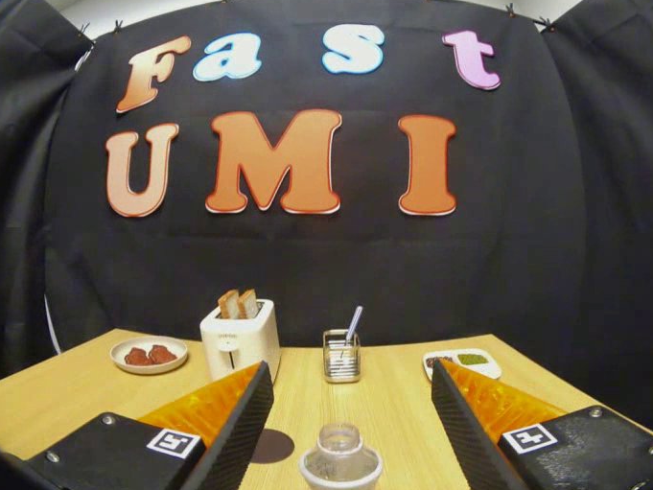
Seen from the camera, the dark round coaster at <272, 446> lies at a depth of 35.3 cm.
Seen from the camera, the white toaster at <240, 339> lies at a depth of 49.1 cm.
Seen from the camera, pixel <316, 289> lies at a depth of 77.5 cm.
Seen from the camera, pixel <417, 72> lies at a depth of 75.0 cm.
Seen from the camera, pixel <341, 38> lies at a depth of 75.8 cm.
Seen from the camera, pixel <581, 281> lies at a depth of 73.5 cm.
